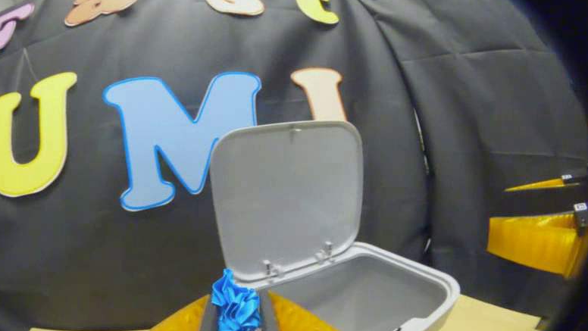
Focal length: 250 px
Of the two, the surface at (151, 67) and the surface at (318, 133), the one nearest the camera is the surface at (318, 133).
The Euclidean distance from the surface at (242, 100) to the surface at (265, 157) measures 37.1cm.
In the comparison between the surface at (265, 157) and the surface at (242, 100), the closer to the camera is the surface at (265, 157).
